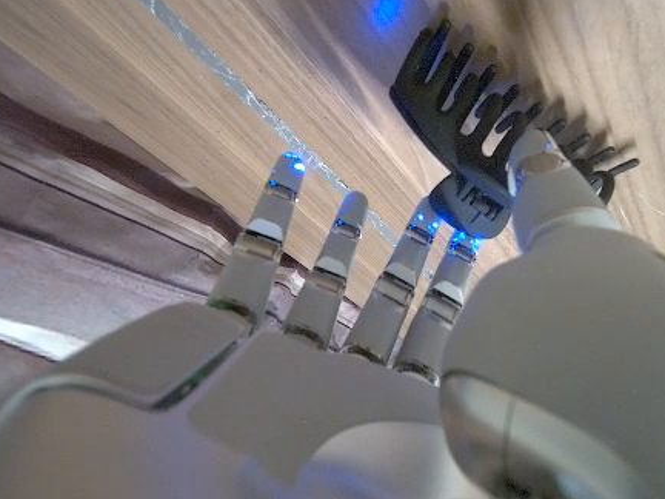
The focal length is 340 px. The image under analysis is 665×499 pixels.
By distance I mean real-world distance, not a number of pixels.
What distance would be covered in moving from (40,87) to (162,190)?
0.131 metres

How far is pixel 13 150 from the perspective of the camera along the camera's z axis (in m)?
0.375

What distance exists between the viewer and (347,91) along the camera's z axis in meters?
0.204

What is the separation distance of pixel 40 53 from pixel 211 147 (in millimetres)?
162

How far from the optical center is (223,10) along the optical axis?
0.206m

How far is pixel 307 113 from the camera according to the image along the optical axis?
0.789 ft

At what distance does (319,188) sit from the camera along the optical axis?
32.3 centimetres

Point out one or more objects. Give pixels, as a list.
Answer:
- hair clip (494,116)

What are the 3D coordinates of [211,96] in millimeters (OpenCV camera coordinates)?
(-87, -105, 283)

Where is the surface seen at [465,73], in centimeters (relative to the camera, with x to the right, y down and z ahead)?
(5.5, -6.7, 13.9)

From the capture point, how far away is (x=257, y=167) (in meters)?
0.348

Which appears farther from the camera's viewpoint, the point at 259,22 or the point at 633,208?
the point at 259,22

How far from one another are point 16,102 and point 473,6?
0.440 metres

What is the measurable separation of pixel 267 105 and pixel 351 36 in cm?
9.9

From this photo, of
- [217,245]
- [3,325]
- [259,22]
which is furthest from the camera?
[217,245]

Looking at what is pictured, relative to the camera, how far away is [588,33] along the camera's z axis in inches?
4.57

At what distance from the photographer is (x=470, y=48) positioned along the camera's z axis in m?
0.136

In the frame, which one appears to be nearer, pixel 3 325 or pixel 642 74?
pixel 642 74
